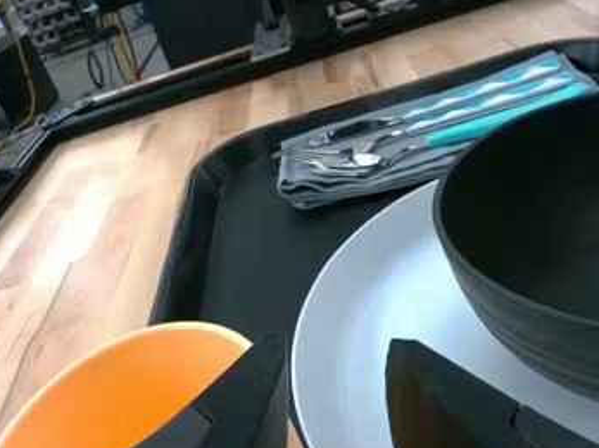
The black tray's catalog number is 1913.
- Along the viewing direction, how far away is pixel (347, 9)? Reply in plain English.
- Approximately 74 centimeters.
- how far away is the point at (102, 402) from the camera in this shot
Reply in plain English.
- Roughly 18 centimeters from the viewpoint.
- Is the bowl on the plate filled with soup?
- No, none is visible.
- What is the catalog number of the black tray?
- The black tray's catalog number is 1913.
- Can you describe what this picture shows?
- A gripper is over a black tray on a wooden table, with a dark bowl on a pale plate, cutlery on a folded gray napkin, and a round orange container nearby.
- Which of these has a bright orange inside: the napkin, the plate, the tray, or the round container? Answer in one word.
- Container
